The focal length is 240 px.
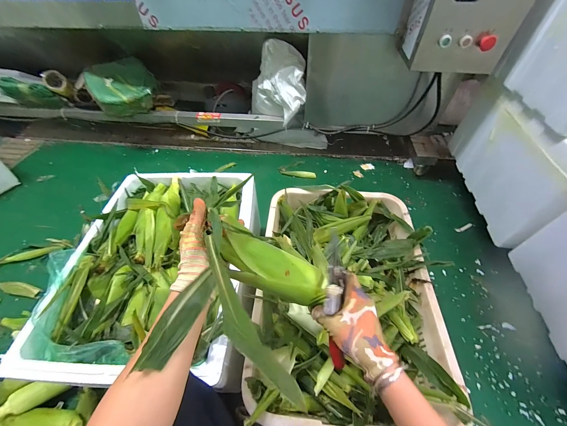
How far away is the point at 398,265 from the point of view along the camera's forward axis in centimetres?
60.4

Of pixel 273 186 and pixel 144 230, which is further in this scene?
pixel 273 186

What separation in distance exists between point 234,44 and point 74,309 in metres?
1.416

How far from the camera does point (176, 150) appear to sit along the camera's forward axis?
1428 millimetres

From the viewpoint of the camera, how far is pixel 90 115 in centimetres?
145.0

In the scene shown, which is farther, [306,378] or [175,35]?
[175,35]

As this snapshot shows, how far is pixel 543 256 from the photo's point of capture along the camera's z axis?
0.687 meters

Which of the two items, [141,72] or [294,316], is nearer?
[294,316]

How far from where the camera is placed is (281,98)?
114.4 centimetres

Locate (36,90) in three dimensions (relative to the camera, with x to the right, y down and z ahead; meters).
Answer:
(-1.266, -0.625, 1.222)

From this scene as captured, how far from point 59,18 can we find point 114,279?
1.211 meters

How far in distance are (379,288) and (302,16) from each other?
0.980 meters

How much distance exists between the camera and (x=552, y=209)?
660 mm

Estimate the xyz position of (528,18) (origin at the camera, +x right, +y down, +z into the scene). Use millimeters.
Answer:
(743, -587, 723)

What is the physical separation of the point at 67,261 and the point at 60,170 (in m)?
1.047

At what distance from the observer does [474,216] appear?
1068 millimetres

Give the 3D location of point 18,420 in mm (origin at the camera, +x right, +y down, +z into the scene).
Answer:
(-673, 527, 606)

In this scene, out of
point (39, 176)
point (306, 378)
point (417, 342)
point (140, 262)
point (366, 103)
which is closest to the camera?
point (306, 378)

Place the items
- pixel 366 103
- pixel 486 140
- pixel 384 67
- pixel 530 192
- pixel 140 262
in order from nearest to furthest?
pixel 140 262 < pixel 530 192 < pixel 486 140 < pixel 384 67 < pixel 366 103

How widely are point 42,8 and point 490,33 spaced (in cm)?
168.0

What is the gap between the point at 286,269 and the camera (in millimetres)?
356

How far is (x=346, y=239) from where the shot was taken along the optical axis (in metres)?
0.639

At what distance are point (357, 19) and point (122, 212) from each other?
109.6 centimetres
